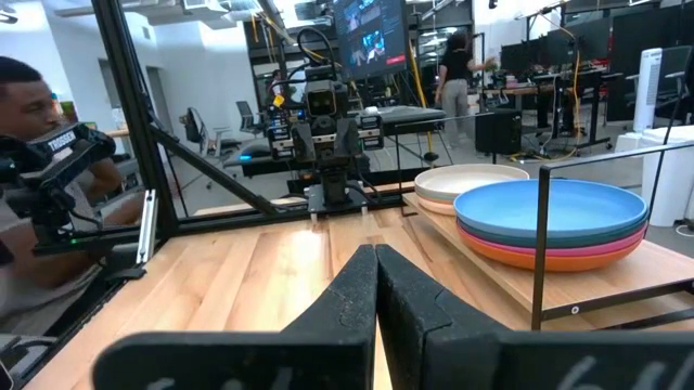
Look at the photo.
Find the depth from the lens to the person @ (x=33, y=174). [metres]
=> About 0.67 m
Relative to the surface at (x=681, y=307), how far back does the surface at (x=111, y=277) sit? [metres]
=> About 0.20 m
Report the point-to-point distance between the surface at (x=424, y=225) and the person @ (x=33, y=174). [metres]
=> About 0.75 m
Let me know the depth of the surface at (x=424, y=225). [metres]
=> About 0.64 m
